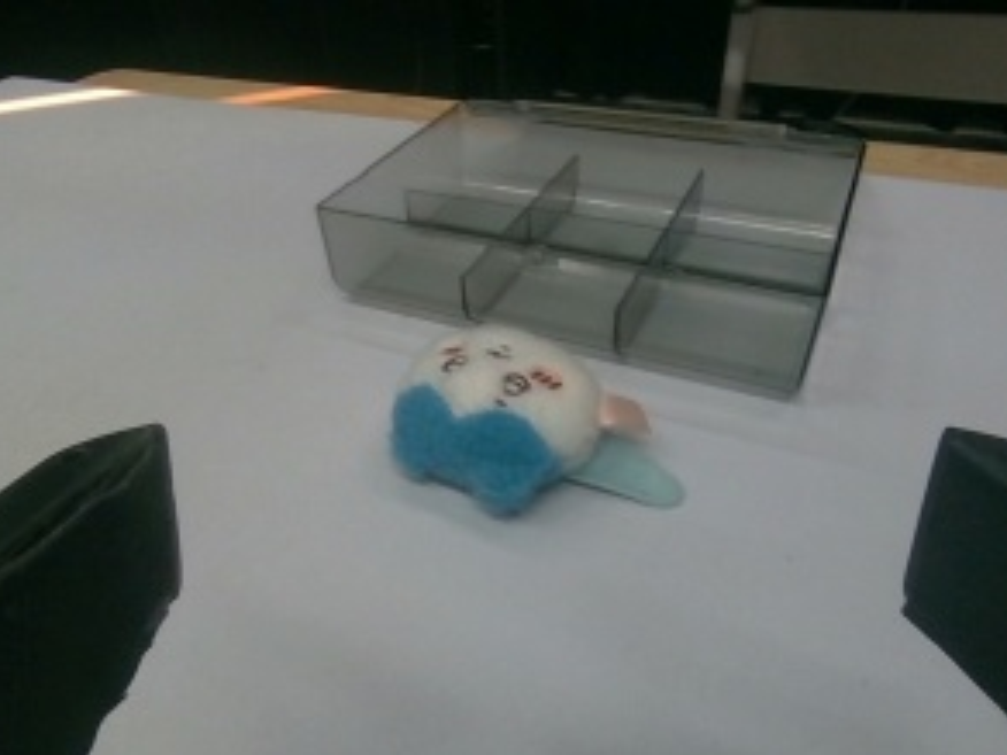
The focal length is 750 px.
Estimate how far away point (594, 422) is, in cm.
21.6
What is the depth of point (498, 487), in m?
0.208
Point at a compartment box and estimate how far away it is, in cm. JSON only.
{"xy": [625, 232], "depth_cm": 34.2}
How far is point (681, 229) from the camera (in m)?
0.311
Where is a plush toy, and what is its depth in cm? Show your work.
Location: (512, 425)
Opposite edges: (394, 420), (646, 420)
Size in the image = 646 - 394 = 252 px
True size ≈ 7.5 cm
Depth = focal length · true size / size in the image = 750 · 7.5 / 252 = 22.3 cm
